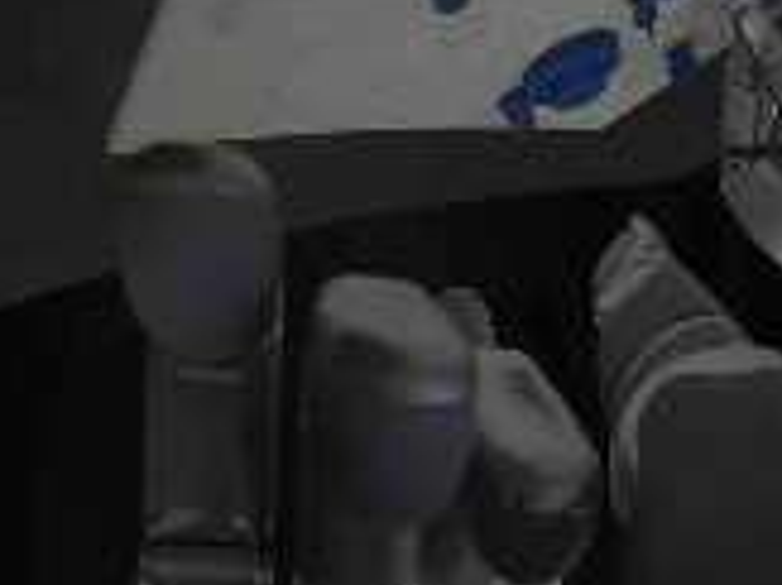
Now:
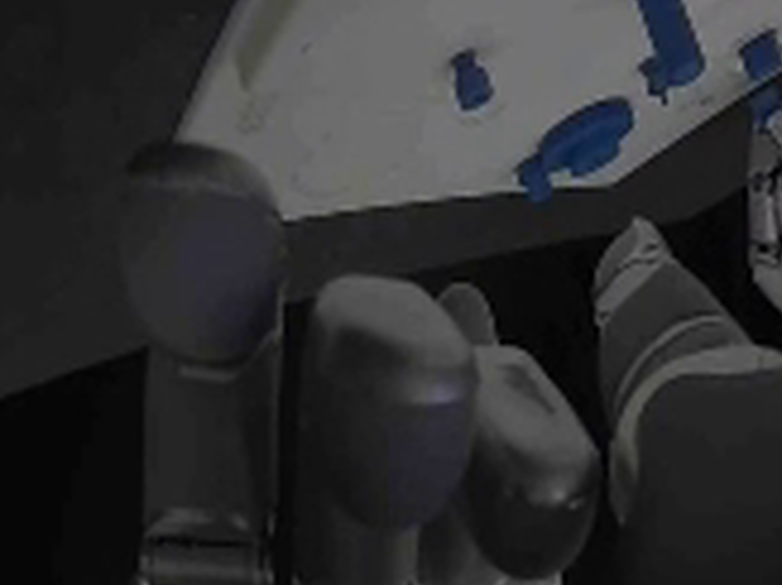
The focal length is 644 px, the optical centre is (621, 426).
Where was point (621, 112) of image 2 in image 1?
[607, 45]
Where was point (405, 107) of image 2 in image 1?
[384, 19]
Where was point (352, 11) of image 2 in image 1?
out of view
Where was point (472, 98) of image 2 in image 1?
[449, 1]
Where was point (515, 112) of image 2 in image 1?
[498, 35]
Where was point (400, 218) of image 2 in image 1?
[380, 146]
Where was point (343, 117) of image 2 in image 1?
[318, 23]
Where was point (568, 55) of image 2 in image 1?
out of view
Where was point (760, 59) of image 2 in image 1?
out of view
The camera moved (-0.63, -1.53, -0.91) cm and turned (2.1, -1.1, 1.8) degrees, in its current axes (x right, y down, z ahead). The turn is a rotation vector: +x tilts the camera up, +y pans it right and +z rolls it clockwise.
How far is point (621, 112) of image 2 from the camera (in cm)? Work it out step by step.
In image 1: (607, 45)
Lens distortion: too large to triangulate
Depth by eye ~ 36.0 cm
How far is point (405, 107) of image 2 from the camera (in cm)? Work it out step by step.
In image 1: (384, 19)
Lens distortion: too large to triangulate
Depth by eye ~ 25.1 cm
